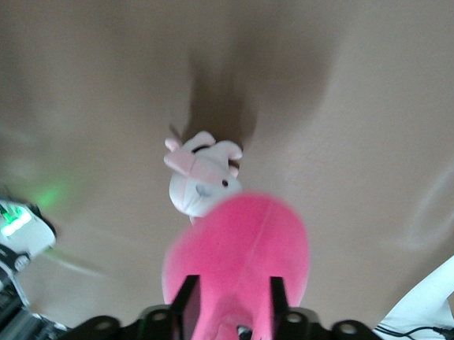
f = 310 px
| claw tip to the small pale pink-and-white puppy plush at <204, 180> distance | 325 millimetres |
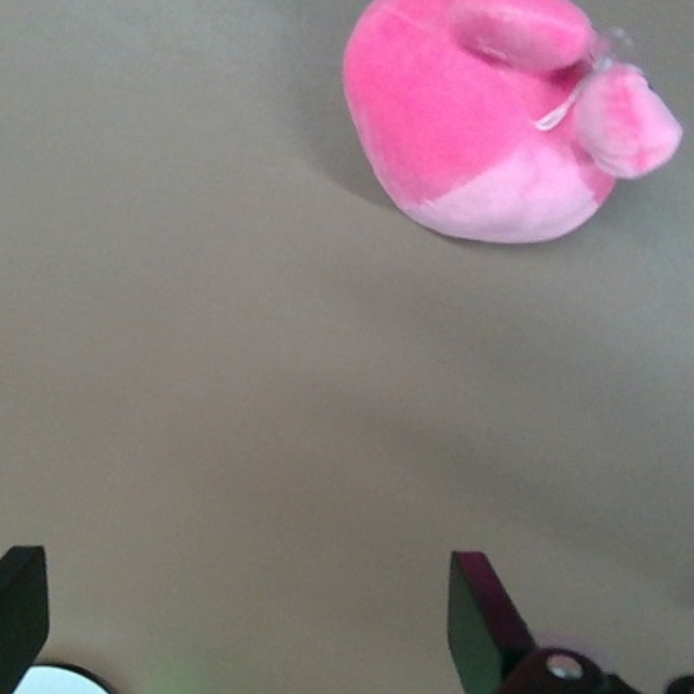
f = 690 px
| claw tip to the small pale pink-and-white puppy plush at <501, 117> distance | 273 millimetres |
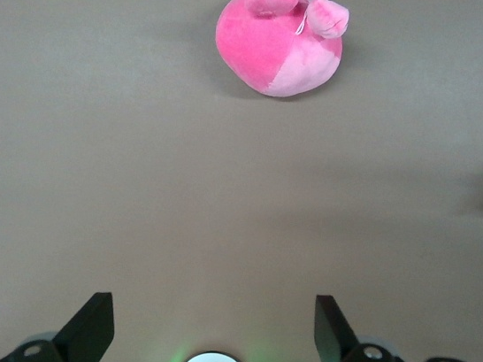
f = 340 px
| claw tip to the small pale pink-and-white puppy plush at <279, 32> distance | 372 millimetres |
